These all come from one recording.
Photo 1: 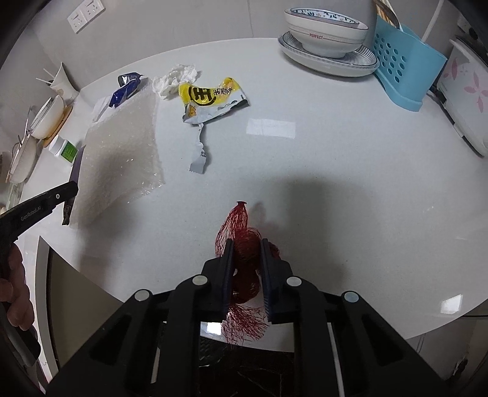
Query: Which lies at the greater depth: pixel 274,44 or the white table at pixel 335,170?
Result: pixel 274,44
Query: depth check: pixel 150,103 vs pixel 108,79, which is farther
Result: pixel 108,79
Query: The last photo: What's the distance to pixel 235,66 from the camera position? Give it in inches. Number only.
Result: 10.8
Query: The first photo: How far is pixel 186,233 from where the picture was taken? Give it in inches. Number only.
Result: 6.9
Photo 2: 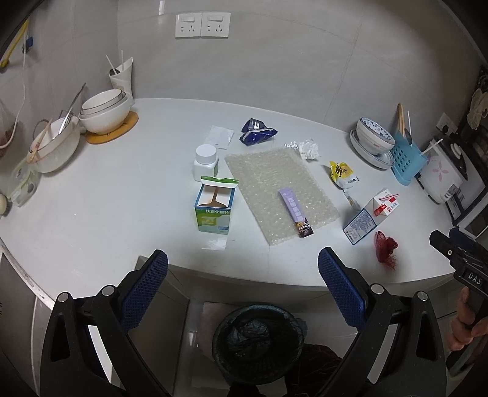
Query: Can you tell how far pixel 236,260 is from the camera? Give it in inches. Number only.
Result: 10.8
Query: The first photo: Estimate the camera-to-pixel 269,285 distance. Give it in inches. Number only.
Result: 2.9
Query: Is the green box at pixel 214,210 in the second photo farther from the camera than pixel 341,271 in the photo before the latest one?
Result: yes
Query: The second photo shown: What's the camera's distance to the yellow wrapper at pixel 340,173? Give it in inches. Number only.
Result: 16.4
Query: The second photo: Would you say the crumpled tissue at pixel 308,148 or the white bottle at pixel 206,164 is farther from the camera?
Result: crumpled tissue
